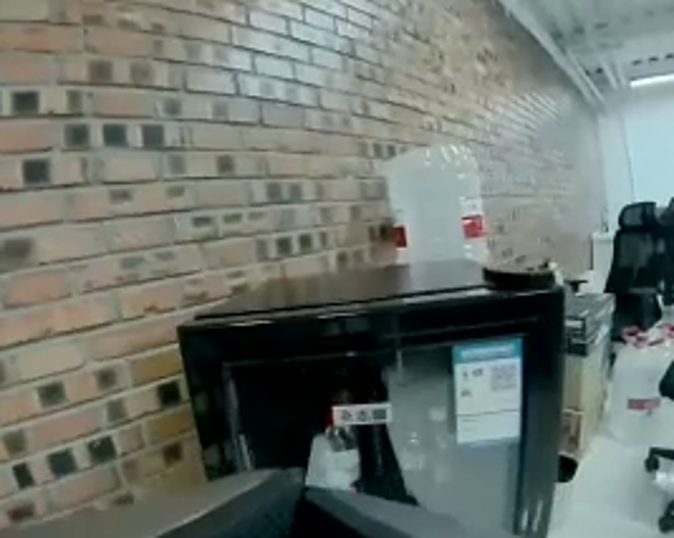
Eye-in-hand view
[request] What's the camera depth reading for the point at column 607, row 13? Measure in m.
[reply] 2.97 m
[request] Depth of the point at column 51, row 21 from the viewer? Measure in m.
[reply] 0.50 m
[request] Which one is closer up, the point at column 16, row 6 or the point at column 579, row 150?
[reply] the point at column 16, row 6
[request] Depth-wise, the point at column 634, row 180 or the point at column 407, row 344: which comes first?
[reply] the point at column 407, row 344
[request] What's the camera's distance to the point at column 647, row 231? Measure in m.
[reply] 2.26 m
